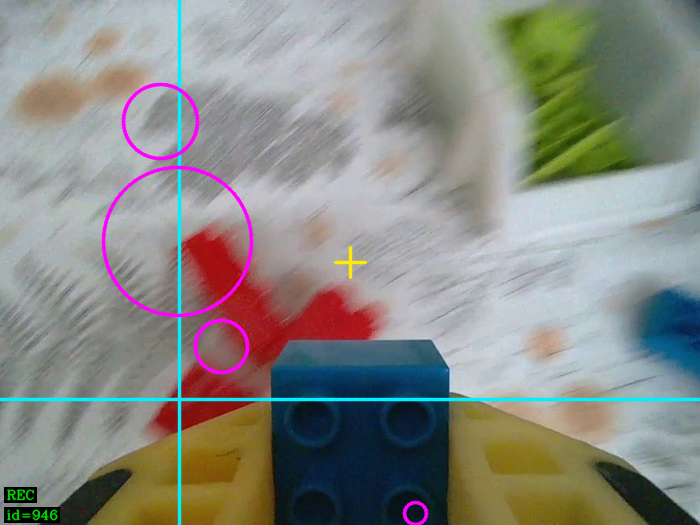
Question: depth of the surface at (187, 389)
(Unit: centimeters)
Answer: 16.2 cm

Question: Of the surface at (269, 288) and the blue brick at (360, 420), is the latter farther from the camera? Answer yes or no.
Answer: no

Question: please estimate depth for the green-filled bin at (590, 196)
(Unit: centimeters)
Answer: 21.0 cm

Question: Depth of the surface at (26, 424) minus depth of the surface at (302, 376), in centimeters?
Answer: 11.2 cm

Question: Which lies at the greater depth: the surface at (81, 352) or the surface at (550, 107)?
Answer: the surface at (550, 107)

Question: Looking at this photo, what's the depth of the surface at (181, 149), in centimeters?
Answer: 25.4 cm

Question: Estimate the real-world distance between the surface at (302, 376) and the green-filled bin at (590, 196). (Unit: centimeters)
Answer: 19.1 cm

